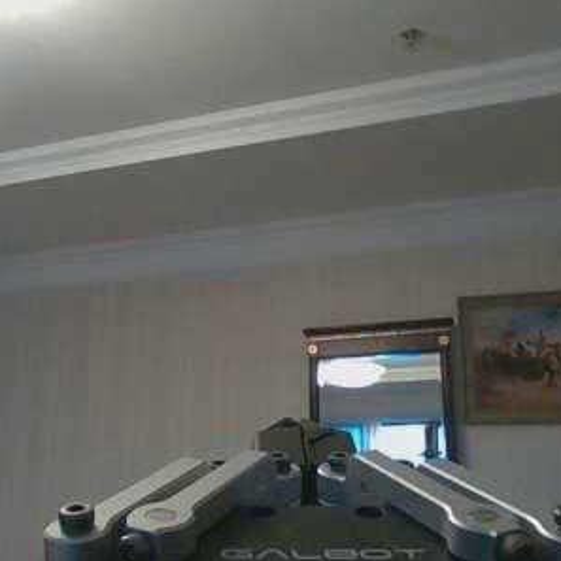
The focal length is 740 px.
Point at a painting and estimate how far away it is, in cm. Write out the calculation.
Location: (548, 356)
Edges: (551, 293), (558, 421)
Size in pixels = √((558 − 551)² + (421 − 293)²) = 128 px
Physical size ≈ 59.7 cm
Distance = focal length × physical size ÷ size in pixels = 740 × 59.7 ÷ 128 = 345.1 cm
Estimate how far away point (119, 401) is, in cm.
417.5
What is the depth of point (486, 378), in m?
3.495
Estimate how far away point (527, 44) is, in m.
2.673
